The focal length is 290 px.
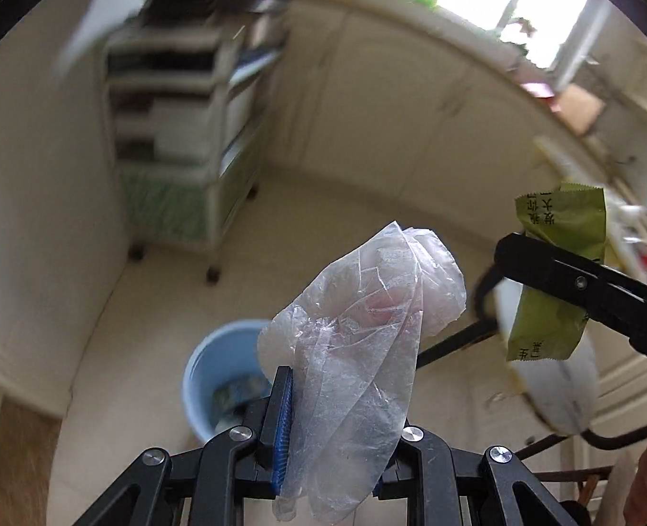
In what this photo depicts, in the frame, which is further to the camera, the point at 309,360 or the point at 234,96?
the point at 234,96

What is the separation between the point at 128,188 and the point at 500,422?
1468 mm

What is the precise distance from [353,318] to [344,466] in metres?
0.049

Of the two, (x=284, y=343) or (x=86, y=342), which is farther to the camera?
(x=86, y=342)

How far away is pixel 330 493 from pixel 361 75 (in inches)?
46.03

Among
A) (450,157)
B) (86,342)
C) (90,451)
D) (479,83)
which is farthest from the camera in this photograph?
(450,157)

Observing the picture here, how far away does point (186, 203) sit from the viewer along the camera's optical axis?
0.797m

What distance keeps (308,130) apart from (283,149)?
0.470ft

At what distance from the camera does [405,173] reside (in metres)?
1.233

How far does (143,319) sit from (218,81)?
25.44 inches

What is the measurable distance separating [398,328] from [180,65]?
707mm

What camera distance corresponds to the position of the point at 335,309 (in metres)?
0.111

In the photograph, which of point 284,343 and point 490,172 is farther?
point 490,172

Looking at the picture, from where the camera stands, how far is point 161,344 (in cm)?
71.0

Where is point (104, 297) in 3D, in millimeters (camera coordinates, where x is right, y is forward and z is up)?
(-647, 720, -80)

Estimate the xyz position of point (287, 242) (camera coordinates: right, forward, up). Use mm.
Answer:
(-125, 1061, 72)

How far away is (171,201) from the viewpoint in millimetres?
789

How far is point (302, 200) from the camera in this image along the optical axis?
1229 millimetres

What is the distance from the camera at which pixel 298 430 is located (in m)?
0.089

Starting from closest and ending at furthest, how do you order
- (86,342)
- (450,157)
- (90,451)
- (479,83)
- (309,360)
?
(309,360)
(90,451)
(86,342)
(479,83)
(450,157)

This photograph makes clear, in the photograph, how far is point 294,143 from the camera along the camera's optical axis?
1.197 meters

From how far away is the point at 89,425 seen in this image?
501 mm

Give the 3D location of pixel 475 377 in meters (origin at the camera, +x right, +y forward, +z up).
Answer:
(0.556, 0.938, -0.400)
